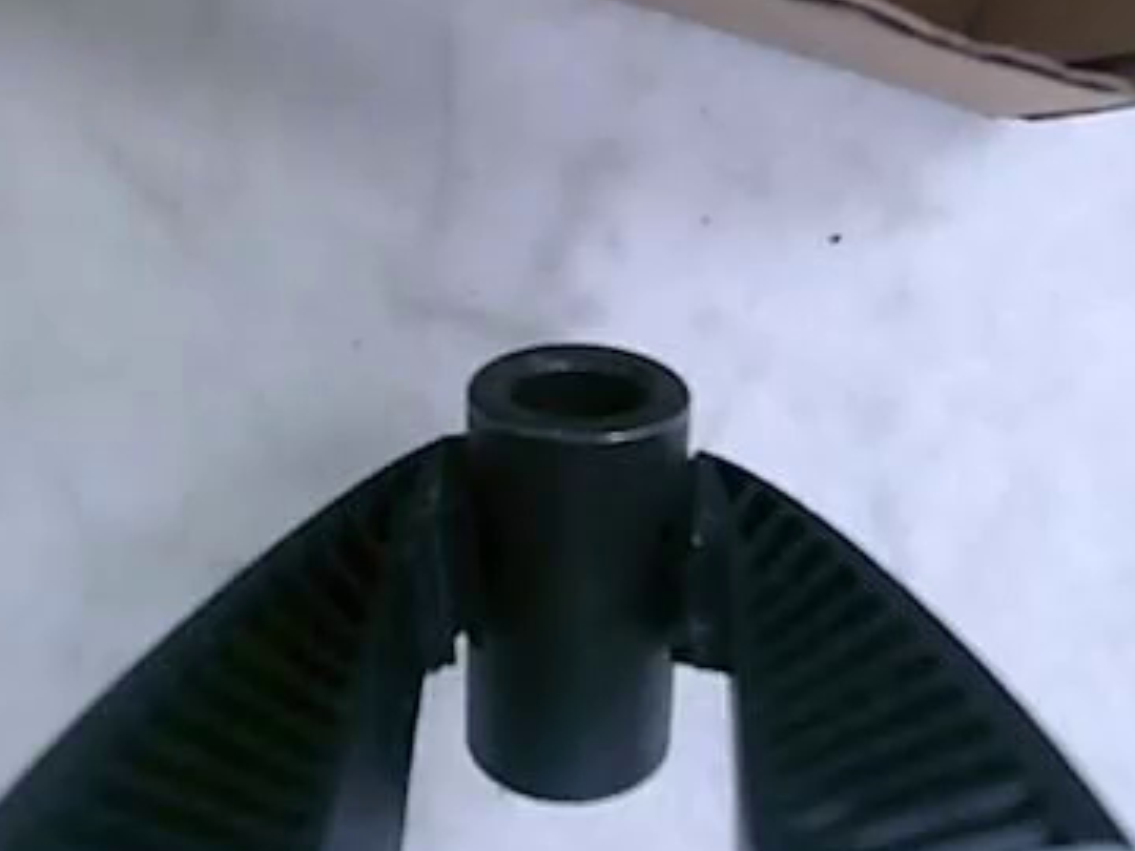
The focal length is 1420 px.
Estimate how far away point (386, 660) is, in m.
0.11
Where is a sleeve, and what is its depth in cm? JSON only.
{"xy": [578, 606], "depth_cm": 12.5}
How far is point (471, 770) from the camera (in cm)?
15.6
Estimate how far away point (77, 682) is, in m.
0.15
